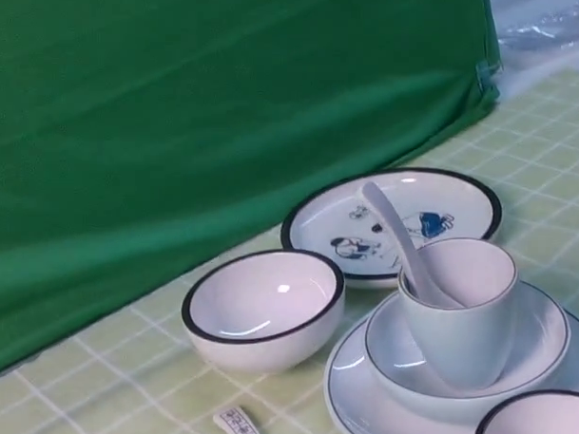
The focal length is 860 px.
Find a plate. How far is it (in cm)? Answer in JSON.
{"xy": [448, 206], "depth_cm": 77.5}
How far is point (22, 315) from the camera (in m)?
0.65
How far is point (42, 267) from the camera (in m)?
0.66
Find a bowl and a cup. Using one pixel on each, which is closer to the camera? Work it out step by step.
Bowl: at (261, 313), depth ≈ 62.3 cm
Cup: at (460, 334), depth ≈ 50.3 cm
Compare the depths: 50.3 < 62.3
Closer to the camera: cup
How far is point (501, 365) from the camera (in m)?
0.54
